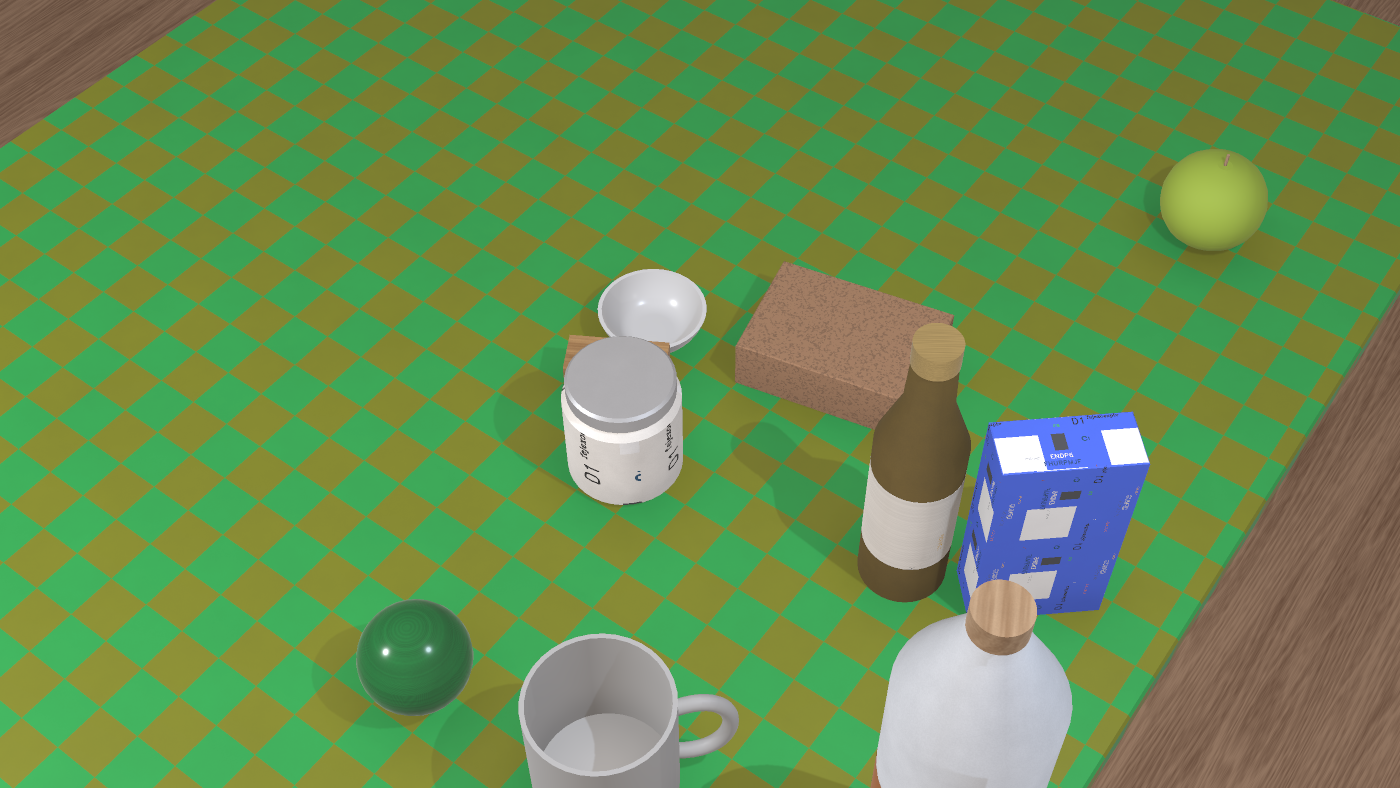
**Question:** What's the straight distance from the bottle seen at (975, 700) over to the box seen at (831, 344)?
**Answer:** around 18.4 inches

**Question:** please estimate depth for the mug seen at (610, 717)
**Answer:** around 40.9 inches

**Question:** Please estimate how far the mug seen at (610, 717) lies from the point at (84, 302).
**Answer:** around 21.7 inches

